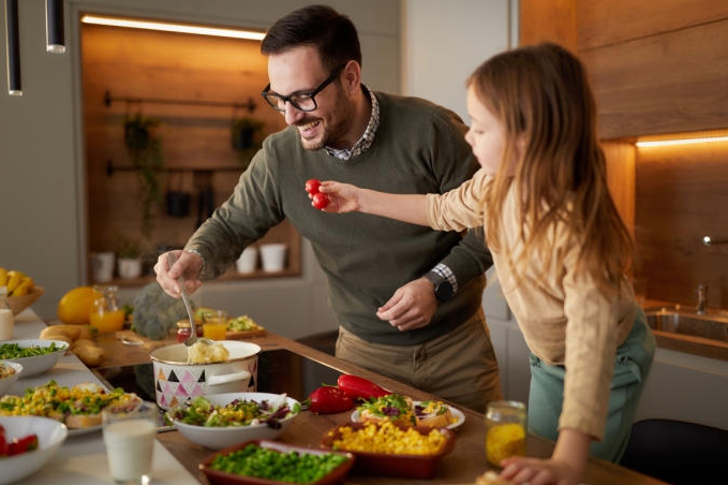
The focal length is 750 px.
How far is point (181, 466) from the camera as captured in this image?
1192mm

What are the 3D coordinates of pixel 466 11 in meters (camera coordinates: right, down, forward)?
(0.53, -1.18, 3.83)

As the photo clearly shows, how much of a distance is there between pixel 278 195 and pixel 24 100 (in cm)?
215

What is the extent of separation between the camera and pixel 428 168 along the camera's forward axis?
6.95 ft

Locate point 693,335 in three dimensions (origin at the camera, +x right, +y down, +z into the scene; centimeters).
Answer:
(142, 40, 323)

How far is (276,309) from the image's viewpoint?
4.60 meters

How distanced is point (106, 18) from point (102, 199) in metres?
1.09

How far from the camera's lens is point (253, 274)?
4662 millimetres

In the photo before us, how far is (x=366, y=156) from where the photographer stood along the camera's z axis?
2137 mm

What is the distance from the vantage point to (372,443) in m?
1.21

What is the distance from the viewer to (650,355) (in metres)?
1.47

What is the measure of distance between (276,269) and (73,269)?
4.25 ft

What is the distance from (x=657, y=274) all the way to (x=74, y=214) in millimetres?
2981

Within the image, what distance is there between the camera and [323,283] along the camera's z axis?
187 inches

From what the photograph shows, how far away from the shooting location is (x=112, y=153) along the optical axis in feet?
14.9

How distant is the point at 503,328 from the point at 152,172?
90.9 inches

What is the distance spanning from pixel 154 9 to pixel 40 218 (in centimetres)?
128

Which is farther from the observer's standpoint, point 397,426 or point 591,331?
point 397,426

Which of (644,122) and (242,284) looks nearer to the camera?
(644,122)

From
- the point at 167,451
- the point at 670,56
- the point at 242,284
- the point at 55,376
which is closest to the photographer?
the point at 167,451

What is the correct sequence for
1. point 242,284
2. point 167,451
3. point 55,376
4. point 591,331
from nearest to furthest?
point 591,331, point 167,451, point 55,376, point 242,284

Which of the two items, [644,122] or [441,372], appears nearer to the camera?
[441,372]

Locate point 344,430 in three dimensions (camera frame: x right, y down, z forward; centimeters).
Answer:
(-3, 32, 126)
